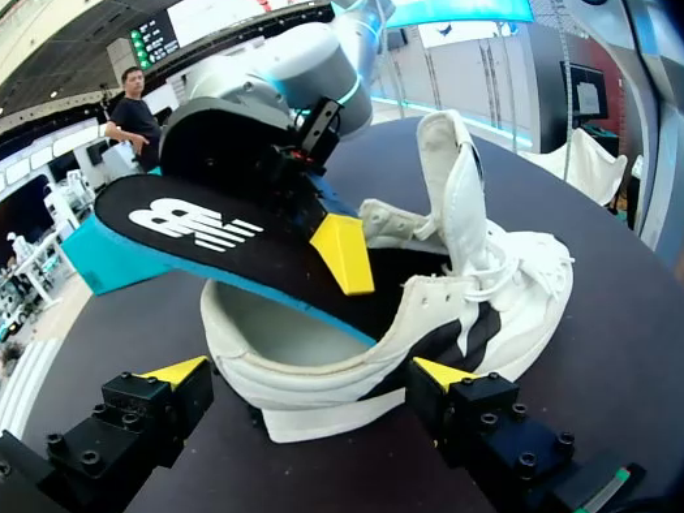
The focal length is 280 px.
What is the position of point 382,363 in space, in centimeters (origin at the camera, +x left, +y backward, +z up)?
(-2.0, -12.4, -5.1)

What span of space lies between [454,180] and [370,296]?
7.0cm

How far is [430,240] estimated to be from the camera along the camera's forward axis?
0.173 metres

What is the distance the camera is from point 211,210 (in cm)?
12.6

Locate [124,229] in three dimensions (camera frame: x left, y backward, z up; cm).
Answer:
(8.3, -8.2, 1.1)

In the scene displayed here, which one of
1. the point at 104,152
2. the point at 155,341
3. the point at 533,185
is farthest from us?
the point at 104,152

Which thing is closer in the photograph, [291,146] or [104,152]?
[291,146]

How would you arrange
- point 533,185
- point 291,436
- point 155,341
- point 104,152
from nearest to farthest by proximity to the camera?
1. point 291,436
2. point 155,341
3. point 533,185
4. point 104,152

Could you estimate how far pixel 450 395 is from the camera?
0.074m

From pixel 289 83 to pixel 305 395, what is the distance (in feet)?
0.864

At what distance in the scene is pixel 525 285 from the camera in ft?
0.486

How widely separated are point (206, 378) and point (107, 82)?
27.023ft

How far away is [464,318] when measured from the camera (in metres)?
0.137

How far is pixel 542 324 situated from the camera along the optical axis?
0.144m

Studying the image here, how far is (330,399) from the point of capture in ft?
0.430

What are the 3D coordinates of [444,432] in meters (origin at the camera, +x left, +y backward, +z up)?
(-0.034, -0.069, -0.055)

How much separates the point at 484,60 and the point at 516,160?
11.602 ft

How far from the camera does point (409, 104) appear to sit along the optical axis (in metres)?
4.714

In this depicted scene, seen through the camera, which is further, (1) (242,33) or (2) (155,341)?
(1) (242,33)

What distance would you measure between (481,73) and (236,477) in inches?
166.13

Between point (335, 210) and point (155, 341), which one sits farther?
point (155, 341)

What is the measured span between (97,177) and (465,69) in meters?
8.003

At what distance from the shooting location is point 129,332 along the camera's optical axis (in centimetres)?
29.6
